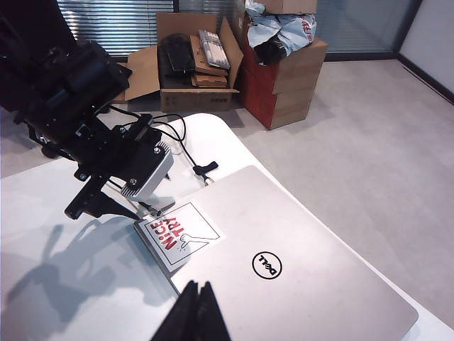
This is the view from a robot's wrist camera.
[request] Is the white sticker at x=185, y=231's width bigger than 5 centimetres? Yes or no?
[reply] Yes.
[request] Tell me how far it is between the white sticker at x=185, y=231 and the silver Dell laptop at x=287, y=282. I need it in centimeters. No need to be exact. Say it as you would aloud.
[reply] Fifteen centimetres.
